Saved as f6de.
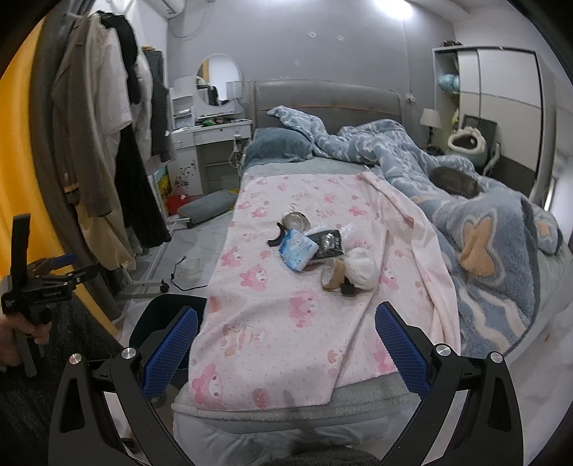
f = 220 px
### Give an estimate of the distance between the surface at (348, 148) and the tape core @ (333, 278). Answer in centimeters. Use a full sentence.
The vector from the surface at (348, 148) to the tape core @ (333, 278) has a length of 98.4 centimeters.

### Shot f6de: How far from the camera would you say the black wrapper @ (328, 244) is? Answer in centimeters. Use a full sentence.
The estimated depth of the black wrapper @ (328, 244) from the camera is 38.7 centimeters.

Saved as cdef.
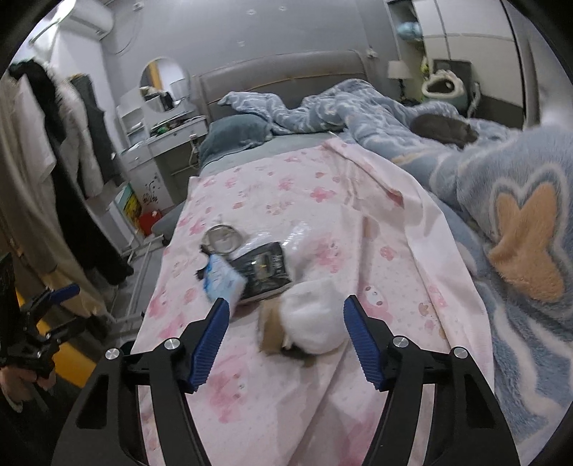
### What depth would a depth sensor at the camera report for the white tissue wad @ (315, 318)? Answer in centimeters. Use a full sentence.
Along the camera's viewing axis, the white tissue wad @ (315, 318) is 15.7 centimeters out.

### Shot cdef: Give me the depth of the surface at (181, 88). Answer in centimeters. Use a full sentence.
Along the camera's viewing axis, the surface at (181, 88) is 124.7 centimeters out.

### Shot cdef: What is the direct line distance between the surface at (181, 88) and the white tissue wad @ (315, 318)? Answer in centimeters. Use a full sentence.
The distance separating the surface at (181, 88) and the white tissue wad @ (315, 318) is roughly 184.4 centimeters.

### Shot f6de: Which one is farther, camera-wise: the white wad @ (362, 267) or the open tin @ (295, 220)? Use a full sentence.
Of the white wad @ (362, 267) and the open tin @ (295, 220), the more remote from the camera is the open tin.

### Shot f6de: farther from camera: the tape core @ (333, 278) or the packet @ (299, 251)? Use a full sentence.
Of the tape core @ (333, 278) and the packet @ (299, 251), the one with the larger depth is the packet.

